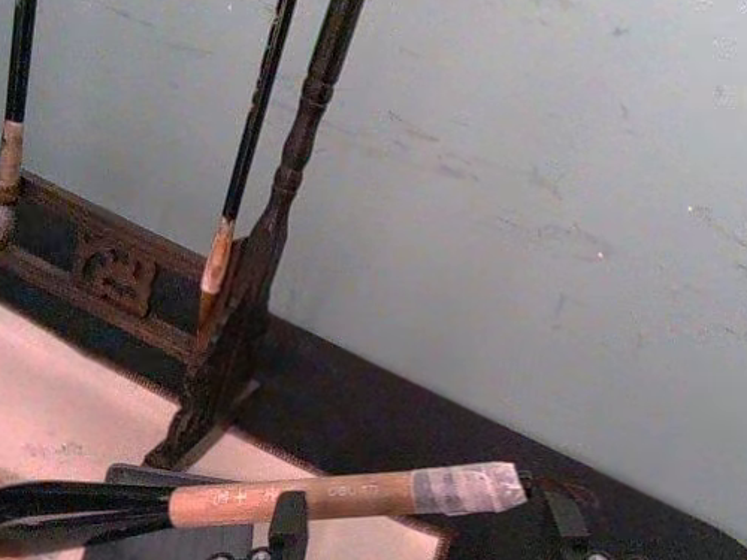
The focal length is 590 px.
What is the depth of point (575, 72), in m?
0.38
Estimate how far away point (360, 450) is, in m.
0.38
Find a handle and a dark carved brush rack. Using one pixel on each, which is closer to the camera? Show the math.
Handle: at (489, 487), depth: about 16.9 cm
Dark carved brush rack: at (70, 248), depth: about 32.1 cm
Compare the depths: 16.9 < 32.1
Closer: handle
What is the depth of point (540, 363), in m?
0.46
